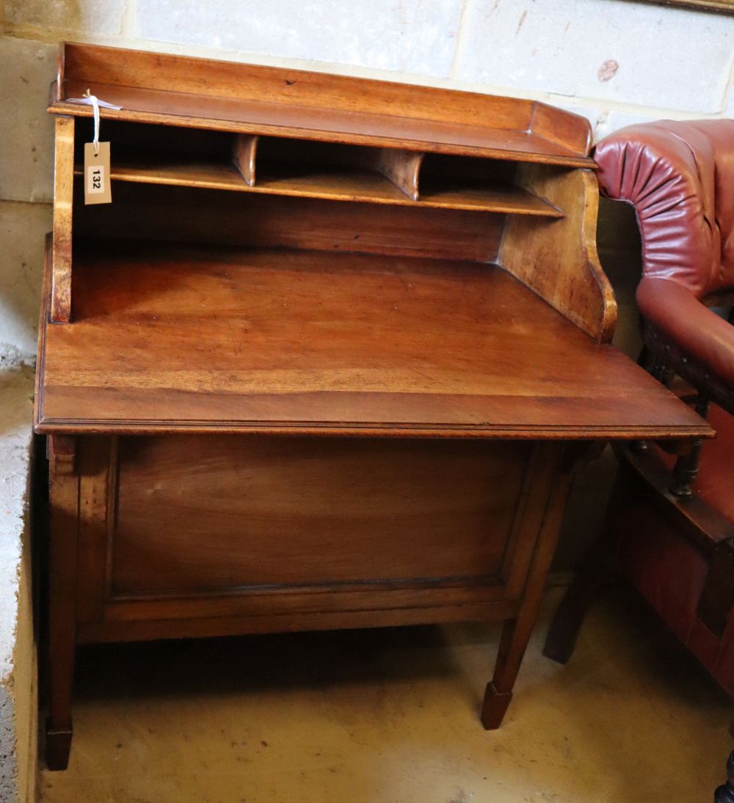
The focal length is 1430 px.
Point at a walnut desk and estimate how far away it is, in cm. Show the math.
Pixel: (317, 359)
Edge pixels: (52, 595), (581, 123)
Size in the image = √((581 − 52)² + (595 − 123)²) = 709 px
Real size ≈ 90.3 cm
Distance from the camera = focal length × real size ÷ size in the image = 1430 × 90.3 ÷ 709 = 182.1 cm
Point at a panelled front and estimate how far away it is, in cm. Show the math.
Pixel: (300, 522)
Edge pixels: (81, 529), (544, 493)
Size in the image = √((544 − 81)² + (529 − 493)²) = 464 px
Real size ≈ 58.0 cm
Distance from the camera = focal length × real size ÷ size in the image = 1430 × 58.0 ÷ 464 = 178.8 cm
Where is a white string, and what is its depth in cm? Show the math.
Pixel: (95, 108)
Edge pixels: (87, 89), (98, 155)
Size in the image = √((98 − 87)² + (155 − 89)²) = 67 px
Real size ≈ 8.0 cm
Distance from the camera = focal length × real size ÷ size in the image = 1430 × 8.0 ÷ 67 = 170.7 cm
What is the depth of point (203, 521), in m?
1.754
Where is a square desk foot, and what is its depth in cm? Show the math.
Pixel: (495, 708)
Edge pixels: (489, 730), (494, 684)
Size in the image = √((494 − 489)² + (730 − 684)²) = 46 px
Real size ≈ 6.6 cm
Distance from the camera = focal length × real size ÷ size in the image = 1430 × 6.6 ÷ 46 = 205.2 cm
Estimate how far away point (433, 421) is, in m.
1.598
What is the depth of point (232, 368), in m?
1.636
